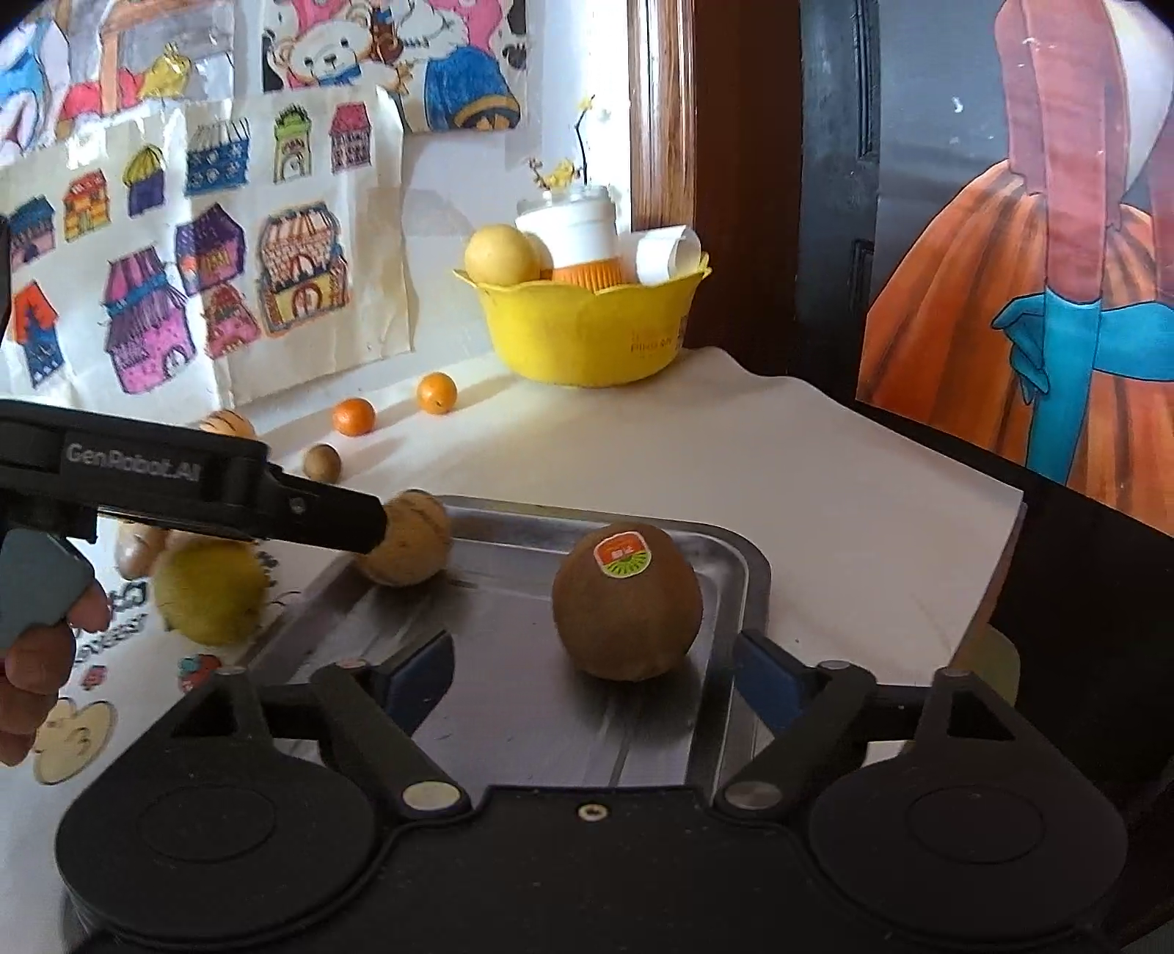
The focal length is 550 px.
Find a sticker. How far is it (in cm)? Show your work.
Position in the image: (623, 555)
Opposite edges: (599, 567), (646, 544)
Span in the image = √((646 - 599)² + (567 - 544)²) = 52 px
Physical span ≈ 1.9 cm
Distance = focal length × physical span / span in the image = 550 × 1.9 / 52 = 20.1 cm
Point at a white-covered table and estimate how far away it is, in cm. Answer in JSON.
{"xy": [807, 500], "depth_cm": 31.1}
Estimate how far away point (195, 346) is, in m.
0.338
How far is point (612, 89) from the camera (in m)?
0.441
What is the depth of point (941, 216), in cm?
45.7
